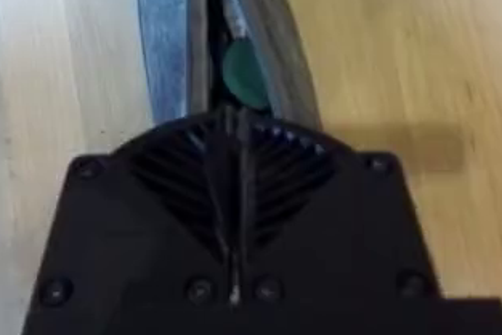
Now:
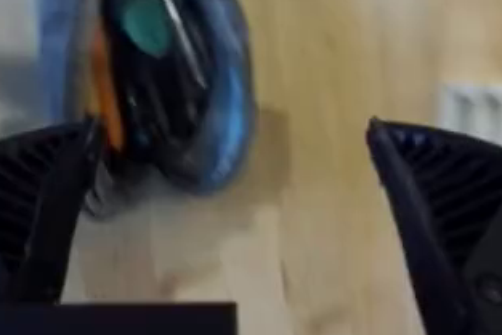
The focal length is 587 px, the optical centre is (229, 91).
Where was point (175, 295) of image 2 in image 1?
out of view
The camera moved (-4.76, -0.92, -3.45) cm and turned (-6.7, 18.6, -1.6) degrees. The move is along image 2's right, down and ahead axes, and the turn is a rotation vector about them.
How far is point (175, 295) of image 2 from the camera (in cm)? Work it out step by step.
Same point in image 1: out of view, so can't triangulate
Estimated depth ~ 39.6 cm
